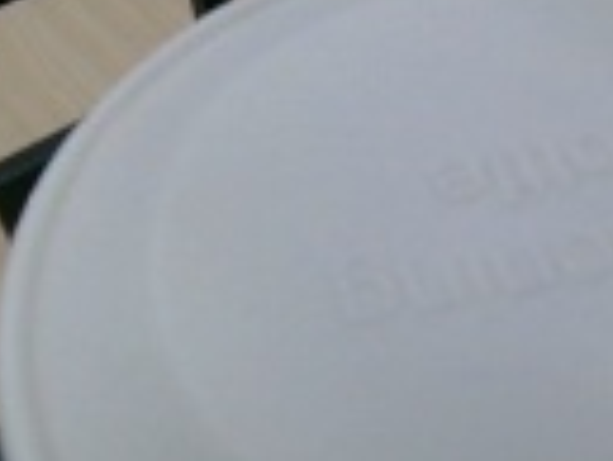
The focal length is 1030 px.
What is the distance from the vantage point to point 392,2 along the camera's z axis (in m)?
0.097

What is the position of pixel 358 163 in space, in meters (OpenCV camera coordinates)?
(0.004, -0.005, 0.085)

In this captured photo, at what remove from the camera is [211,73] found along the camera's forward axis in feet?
0.306

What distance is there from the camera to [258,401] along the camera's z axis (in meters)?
0.070

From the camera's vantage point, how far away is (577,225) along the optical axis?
79 millimetres

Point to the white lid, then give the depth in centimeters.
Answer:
(586,358), 7.0 centimeters

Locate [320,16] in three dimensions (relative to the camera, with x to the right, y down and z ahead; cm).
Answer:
(0.2, -2.0, 9.7)

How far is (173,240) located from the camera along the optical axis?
3.19 inches

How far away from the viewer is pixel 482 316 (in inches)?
2.90

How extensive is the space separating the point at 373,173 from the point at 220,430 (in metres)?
0.026

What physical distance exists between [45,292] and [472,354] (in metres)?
0.032

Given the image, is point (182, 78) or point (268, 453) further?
point (182, 78)

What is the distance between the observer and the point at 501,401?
69mm

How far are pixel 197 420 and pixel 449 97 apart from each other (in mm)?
36

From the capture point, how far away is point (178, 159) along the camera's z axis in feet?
0.285
